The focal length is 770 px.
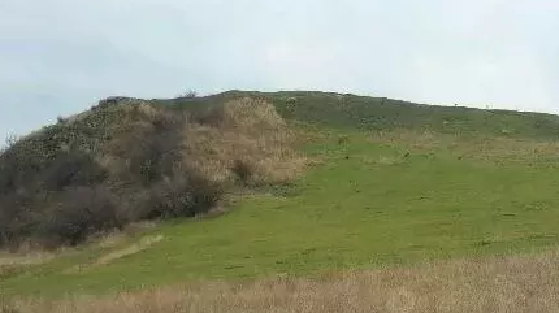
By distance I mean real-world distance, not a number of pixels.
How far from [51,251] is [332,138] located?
23873 millimetres

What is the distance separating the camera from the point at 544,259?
20.0 m

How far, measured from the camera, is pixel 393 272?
20.4m

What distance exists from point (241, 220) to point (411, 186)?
1057 cm

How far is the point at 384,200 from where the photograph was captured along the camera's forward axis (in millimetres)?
41056

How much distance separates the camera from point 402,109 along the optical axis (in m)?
69.6

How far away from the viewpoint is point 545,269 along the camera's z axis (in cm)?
1814

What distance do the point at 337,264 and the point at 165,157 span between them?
2774 centimetres

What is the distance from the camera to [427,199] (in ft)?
132

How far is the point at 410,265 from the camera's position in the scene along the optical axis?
22.8m

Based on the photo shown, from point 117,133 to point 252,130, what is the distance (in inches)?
459

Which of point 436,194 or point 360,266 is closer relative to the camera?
point 360,266

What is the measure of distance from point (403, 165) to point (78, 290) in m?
27.7

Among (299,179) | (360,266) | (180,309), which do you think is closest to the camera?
(180,309)

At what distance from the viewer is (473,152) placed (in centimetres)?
5303

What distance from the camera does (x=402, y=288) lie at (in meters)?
16.5

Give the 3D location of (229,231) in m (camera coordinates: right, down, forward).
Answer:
(-2.36, 3.55, 36.24)

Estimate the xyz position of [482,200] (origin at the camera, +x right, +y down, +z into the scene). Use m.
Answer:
(10.01, 2.19, 38.38)

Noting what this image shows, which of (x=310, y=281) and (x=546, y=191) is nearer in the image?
(x=310, y=281)

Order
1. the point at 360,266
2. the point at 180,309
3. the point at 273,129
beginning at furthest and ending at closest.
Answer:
the point at 273,129 > the point at 360,266 > the point at 180,309

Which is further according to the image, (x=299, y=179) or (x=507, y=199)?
(x=299, y=179)

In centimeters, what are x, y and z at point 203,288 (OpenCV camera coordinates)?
(-204, 356, 2058)

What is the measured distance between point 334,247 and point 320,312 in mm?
15491
